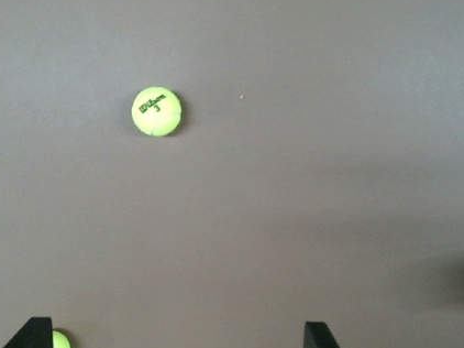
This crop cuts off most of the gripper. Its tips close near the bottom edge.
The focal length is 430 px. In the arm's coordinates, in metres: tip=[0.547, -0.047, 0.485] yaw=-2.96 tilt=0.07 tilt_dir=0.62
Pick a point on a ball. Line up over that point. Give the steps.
Ball: pixel (156, 110)
Where the gripper would land: (220, 186)
Gap right in the picture ≈ -0.082 m
Gap up in the picture ≈ 0.113 m
Picture right, in the arm's axes = (cos(yaw), sin(yaw)) = (cos(-2.96), sin(-2.96)) = (-0.984, -0.181)
Picture up, in the arm's axes = (-sin(yaw), cos(yaw)) = (0.181, -0.984)
Move = gap right × picture right + gap up × picture up = -0.082 × (-0.984, -0.181) + 0.113 × (0.181, -0.984) = (0.101, -0.096) m
Target = tip + move = (0.547, -0.047) + (0.101, -0.096) = (0.648, -0.143) m
Length of the move = √(0.101² + (-0.096)²) = 0.139 m
Lined up already (within 0.02 m)? 0.139 ≥ 0.02, so no
